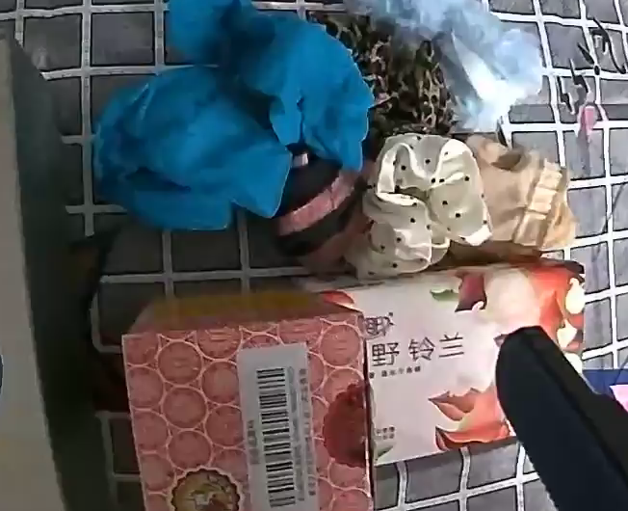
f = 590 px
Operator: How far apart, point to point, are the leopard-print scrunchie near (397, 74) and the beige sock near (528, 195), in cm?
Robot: 6.9 centimetres
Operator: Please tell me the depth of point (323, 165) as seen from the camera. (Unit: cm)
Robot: 19.9 centimetres
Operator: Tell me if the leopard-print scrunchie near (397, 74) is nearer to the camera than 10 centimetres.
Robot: no
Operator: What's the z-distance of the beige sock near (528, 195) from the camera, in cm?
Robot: 22.1 centimetres
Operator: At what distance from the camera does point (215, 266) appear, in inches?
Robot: 8.1 inches
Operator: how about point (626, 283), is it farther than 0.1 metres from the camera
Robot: yes
